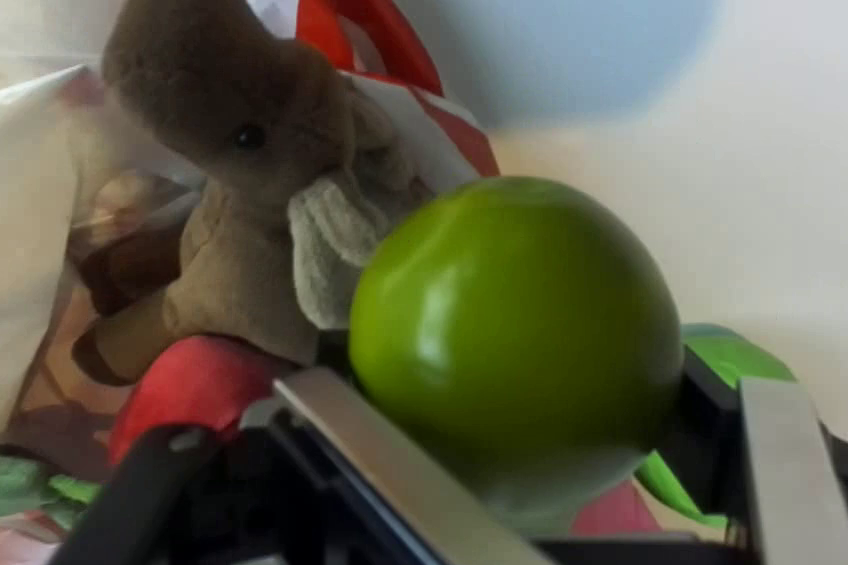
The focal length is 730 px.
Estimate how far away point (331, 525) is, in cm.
10.4
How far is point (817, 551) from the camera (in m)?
0.083
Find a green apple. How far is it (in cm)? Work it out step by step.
Location: (517, 352)
Endpoints: (399, 227), (652, 447)
Span in pixels = sqrt((652 - 399)**2 + (447 - 227)**2) = 335 px
Physical span ~ 6.1 cm
Distance = focal length * physical span / span in pixels = 730 * 6.1 / 335 = 13.3 cm
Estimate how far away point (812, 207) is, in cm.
31.5
